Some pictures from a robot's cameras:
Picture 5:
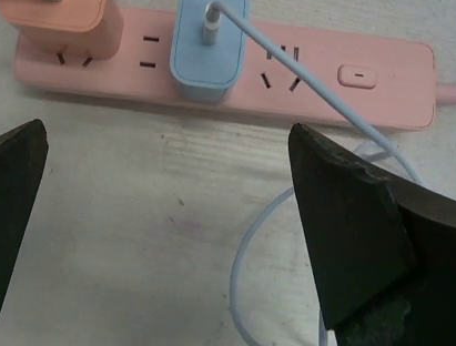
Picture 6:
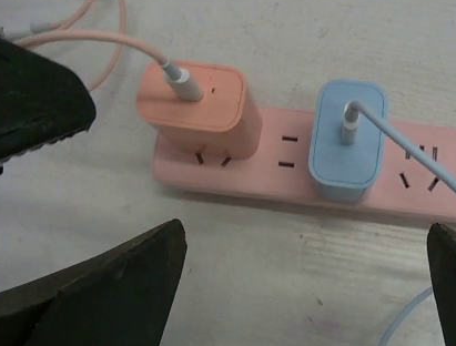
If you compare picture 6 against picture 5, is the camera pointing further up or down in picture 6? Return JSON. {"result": "up"}
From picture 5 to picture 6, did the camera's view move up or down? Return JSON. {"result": "up"}
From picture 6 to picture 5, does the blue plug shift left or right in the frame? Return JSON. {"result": "left"}
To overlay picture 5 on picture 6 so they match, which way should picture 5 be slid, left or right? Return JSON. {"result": "right"}
